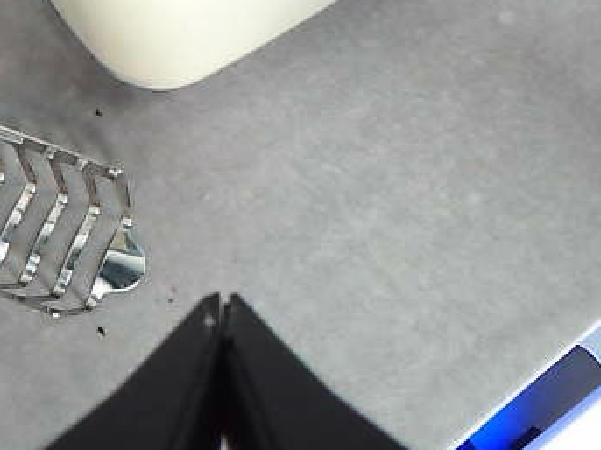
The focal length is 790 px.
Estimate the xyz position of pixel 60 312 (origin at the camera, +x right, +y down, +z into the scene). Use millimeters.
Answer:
(-126, 46, 414)

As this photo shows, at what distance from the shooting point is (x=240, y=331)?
0.378 ft

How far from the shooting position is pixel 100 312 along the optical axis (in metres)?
0.419

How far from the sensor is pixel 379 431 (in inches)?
3.57

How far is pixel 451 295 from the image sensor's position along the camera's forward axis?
43.9cm

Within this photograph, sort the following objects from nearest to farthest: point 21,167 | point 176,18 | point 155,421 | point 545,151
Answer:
1. point 155,421
2. point 176,18
3. point 21,167
4. point 545,151

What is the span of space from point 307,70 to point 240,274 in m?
0.126

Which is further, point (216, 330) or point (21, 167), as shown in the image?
point (21, 167)

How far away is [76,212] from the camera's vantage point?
1.415 feet

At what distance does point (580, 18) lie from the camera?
484 millimetres

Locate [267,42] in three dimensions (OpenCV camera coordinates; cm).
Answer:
(-1.9, -10.7, 46.2)

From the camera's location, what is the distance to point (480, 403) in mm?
429

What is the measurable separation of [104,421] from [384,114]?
1.263 ft

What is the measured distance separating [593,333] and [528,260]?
0.160 feet

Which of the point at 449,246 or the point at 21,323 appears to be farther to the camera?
the point at 449,246

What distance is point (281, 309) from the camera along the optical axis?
42.8cm

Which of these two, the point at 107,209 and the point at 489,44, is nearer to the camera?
the point at 107,209

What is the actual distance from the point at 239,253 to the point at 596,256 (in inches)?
7.58

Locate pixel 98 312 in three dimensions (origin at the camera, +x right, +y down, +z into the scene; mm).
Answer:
(-107, 47, 419)

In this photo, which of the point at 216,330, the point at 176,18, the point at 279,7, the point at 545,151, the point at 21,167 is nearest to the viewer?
the point at 216,330

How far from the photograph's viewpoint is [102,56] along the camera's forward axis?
0.415m

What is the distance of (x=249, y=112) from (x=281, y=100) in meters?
0.020

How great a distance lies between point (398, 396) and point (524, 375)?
6.7cm
